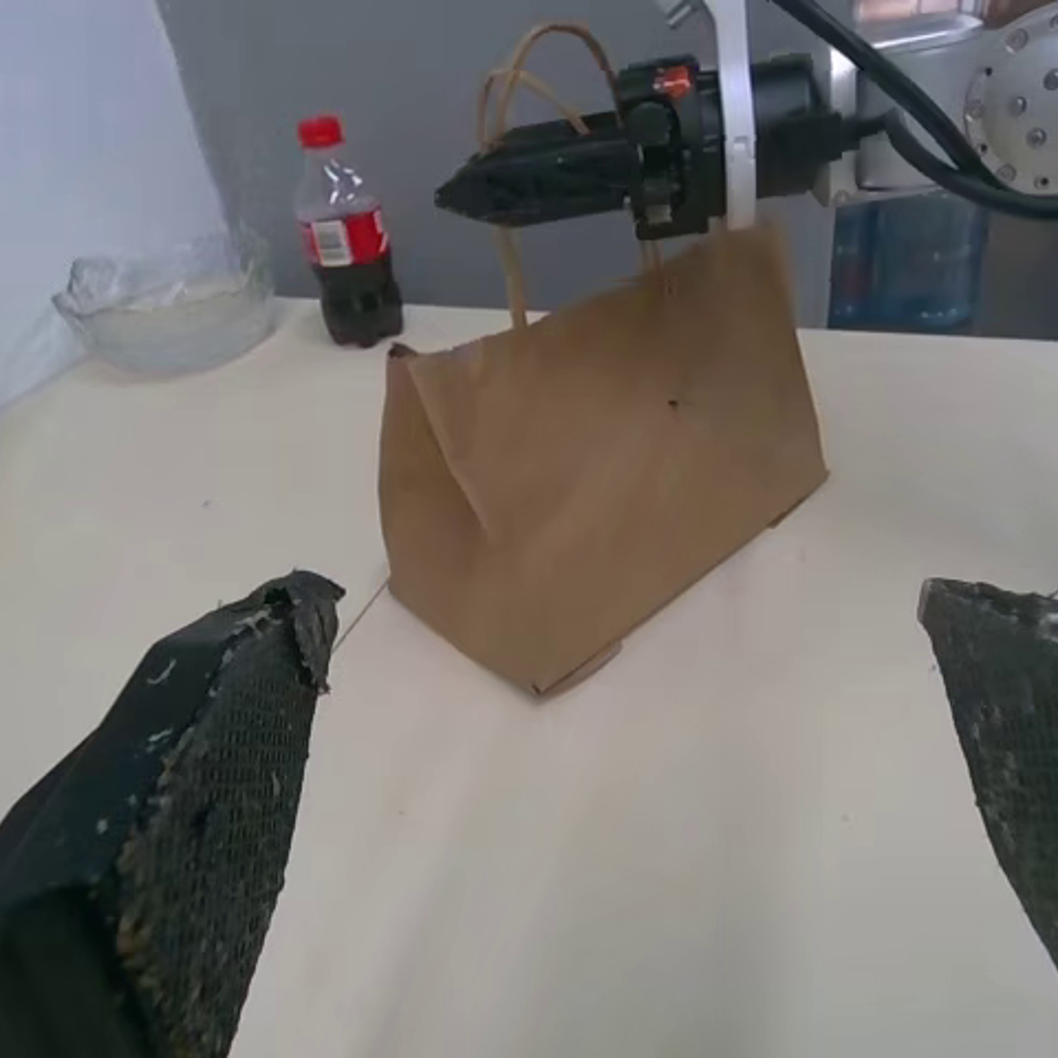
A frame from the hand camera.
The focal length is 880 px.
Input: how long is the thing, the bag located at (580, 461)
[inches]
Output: 8.4
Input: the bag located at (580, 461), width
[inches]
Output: 5.2
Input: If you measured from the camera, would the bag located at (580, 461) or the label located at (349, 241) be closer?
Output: bag
